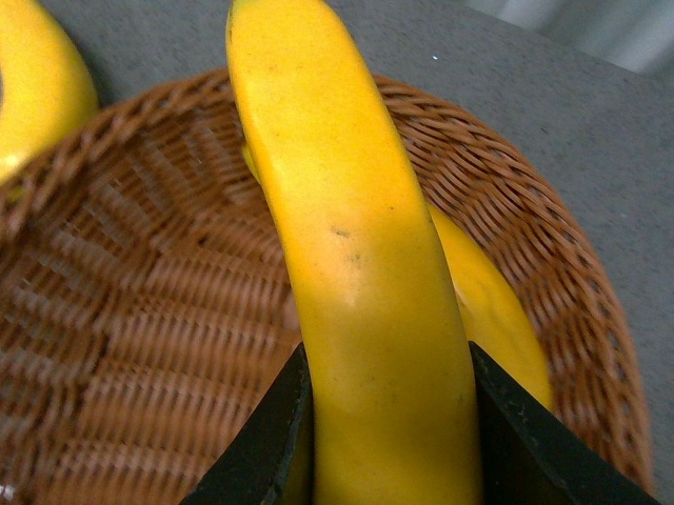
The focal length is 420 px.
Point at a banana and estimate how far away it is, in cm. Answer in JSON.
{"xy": [348, 242], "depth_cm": 7.8}
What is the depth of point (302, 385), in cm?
8.0
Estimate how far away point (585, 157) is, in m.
0.314
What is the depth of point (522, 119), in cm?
31.8
